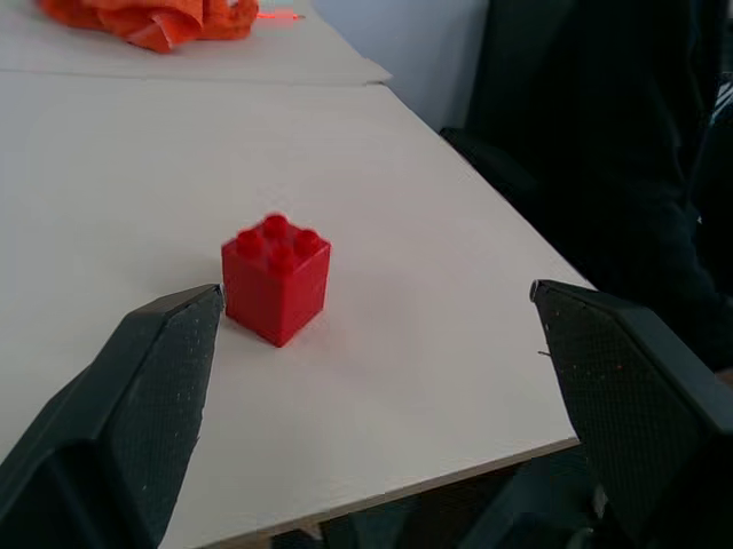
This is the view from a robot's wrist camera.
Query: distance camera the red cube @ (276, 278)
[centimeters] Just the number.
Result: 16.6
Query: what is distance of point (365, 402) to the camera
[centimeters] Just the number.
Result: 16.7
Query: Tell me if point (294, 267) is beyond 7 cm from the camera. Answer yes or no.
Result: Yes.
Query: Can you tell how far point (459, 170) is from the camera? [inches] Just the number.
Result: 13.6
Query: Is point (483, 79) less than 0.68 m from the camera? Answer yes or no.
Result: No.
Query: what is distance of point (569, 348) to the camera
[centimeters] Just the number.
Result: 8.6
